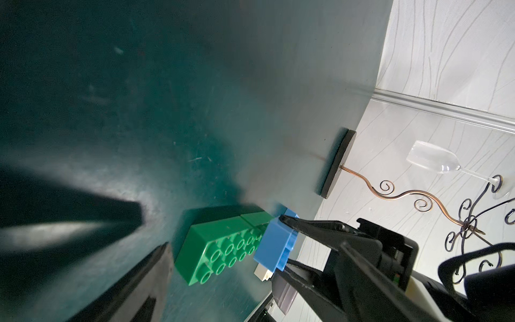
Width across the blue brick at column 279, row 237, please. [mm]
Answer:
It measures about 28 mm.
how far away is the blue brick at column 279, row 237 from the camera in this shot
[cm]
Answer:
Roughly 15.5 cm from the viewpoint.
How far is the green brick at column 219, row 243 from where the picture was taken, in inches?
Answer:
It's roughly 5.1 in from the lens.
